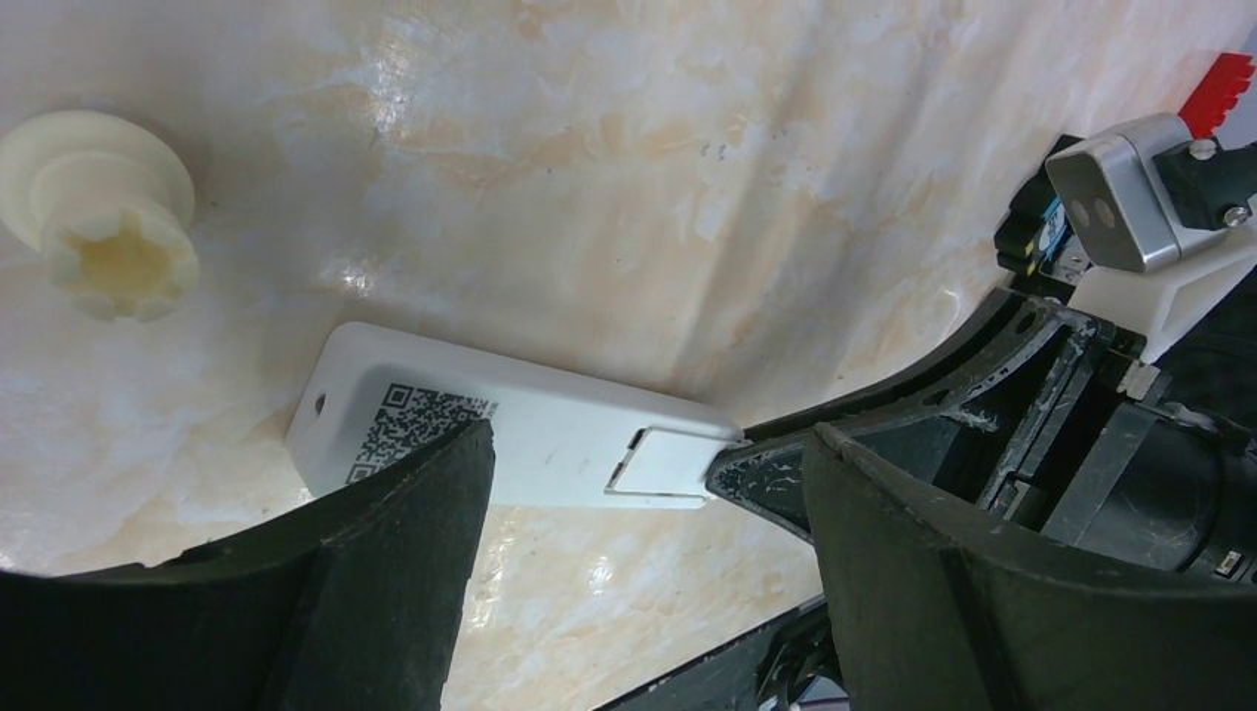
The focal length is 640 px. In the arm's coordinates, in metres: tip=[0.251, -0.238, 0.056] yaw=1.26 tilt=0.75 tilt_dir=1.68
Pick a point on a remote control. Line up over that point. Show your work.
Remote control: at (549, 437)
Where the gripper would land: (570, 385)
Offset right in the picture ≈ -0.009 m
Offset up in the picture ≈ -0.012 m
Picture right, in the arm's axes = (cos(yaw), sin(yaw)) = (cos(1.26), sin(1.26)) = (0.306, 0.952)
Picture up, in the arm's axes = (-sin(yaw), cos(yaw)) = (-0.952, 0.306)
Move = offset right · picture right + offset up · picture up = -0.009 · (0.306, 0.952) + (-0.012) · (-0.952, 0.306) = (0.009, -0.012) m
Goal = tip + move = (0.251, -0.238) + (0.009, -0.012) = (0.260, -0.250) m
Length of the move = √(0.009² + (-0.012)²) = 0.015 m
Lined up before moving (within 0.02 m)? 0.015 < 0.02, so yes
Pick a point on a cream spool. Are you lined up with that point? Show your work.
Cream spool: at (101, 215)
Where the gripper would land: (570, 385)
Offset right in the picture ≈ -0.075 m
Offset up in the picture ≈ 0.071 m
Picture right, in the arm's axes = (cos(yaw), sin(yaw)) = (cos(1.26), sin(1.26)) = (0.306, 0.952)
Picture up, in the arm's axes = (-sin(yaw), cos(yaw)) = (-0.952, 0.306)
Move = offset right · picture right + offset up · picture up = -0.075 · (0.306, 0.952) + 0.071 · (-0.952, 0.306) = (-0.091, -0.050) m
Goal = tip + move = (0.251, -0.238) + (-0.091, -0.050) = (0.160, -0.288) m
Length of the move = √((-0.091)² + (-0.050)²) = 0.104 m
Lined up (within 0.02 m)? 0.104 ≥ 0.02, so no
